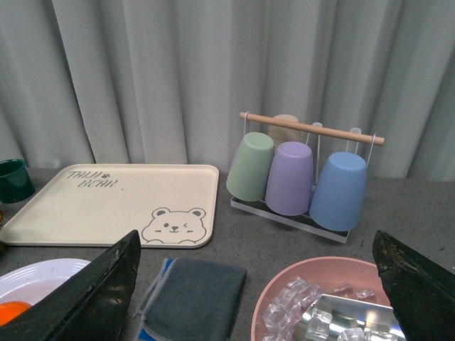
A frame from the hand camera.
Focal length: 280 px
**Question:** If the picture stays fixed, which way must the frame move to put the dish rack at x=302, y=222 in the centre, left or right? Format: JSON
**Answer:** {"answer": "right"}

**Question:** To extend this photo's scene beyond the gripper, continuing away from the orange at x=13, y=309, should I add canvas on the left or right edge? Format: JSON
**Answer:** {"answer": "right"}

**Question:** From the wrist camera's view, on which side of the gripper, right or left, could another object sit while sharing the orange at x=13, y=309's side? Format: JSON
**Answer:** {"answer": "left"}

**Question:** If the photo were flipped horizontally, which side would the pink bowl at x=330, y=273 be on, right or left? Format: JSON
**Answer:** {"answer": "left"}

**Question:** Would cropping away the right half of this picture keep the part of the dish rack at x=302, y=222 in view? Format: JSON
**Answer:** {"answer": "no"}

